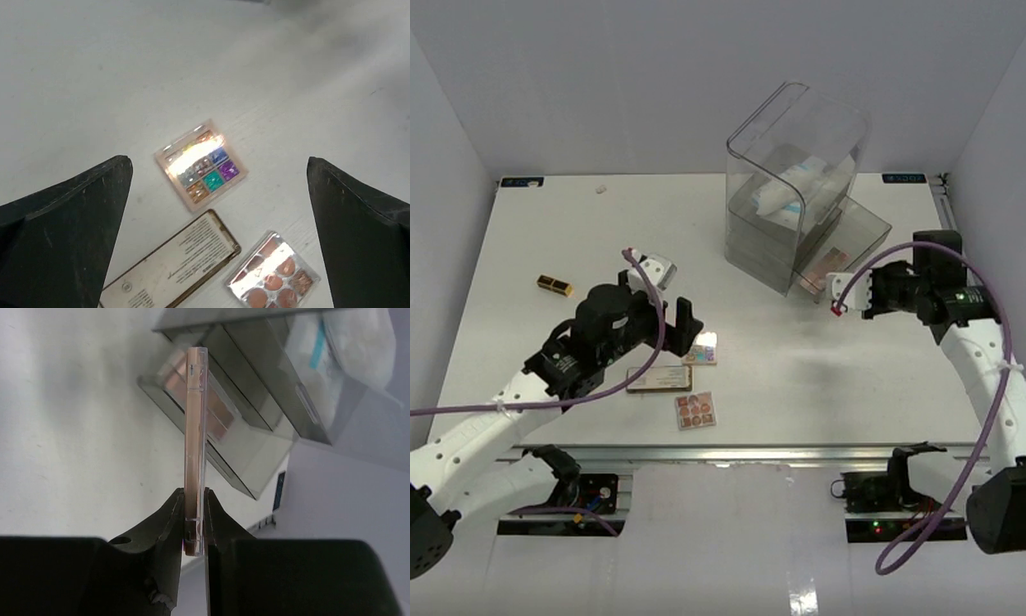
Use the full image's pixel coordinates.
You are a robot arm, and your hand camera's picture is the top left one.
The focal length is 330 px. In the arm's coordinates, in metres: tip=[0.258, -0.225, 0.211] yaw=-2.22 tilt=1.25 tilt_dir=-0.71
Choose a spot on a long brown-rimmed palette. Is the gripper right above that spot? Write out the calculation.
Long brown-rimmed palette: pixel (169, 270)
Where the gripper would land: (192, 211)
Error right in the picture ≈ -0.017 m
Error up in the picture ≈ -0.055 m
Picture right, in the arm's axes = (cos(yaw), sin(yaw)) = (cos(-2.22), sin(-2.22)) = (-0.605, -0.797)
Picture up, in the arm's axes = (-sin(yaw), cos(yaw)) = (0.797, -0.605)
Move = error right × picture right + error up × picture up = -0.017 × (-0.605, -0.797) + (-0.055) × (0.797, -0.605) = (-0.034, 0.047) m
New position = tip + move = (0.258, -0.225) + (-0.034, 0.047) = (0.224, -0.178) m
Distance to move = √((-0.034)² + 0.047²) = 0.058 m
Lined up (within 0.02 m)? 0.058 ≥ 0.02, so no
